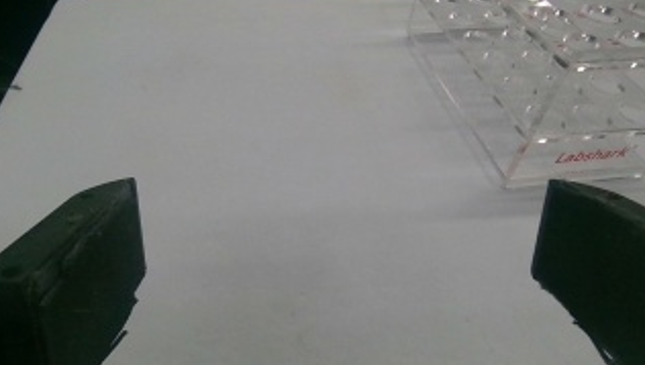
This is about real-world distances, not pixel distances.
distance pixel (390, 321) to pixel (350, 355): 2.2 cm
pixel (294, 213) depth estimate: 20.4 cm
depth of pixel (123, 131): 23.3 cm
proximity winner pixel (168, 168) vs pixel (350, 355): pixel (350, 355)
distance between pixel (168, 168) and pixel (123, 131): 4.0 cm
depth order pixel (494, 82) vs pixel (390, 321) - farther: pixel (494, 82)
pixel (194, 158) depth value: 22.3 cm
